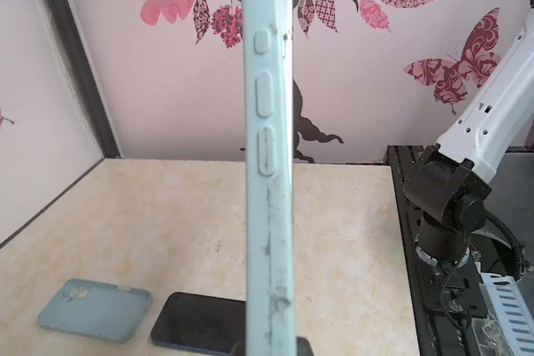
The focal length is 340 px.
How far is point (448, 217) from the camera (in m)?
0.403
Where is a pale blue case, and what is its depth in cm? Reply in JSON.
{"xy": [101, 311], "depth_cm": 47.5}
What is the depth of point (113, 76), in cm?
83.7
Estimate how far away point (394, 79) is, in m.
0.692
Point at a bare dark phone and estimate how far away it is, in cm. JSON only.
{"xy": [198, 323], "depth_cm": 43.5}
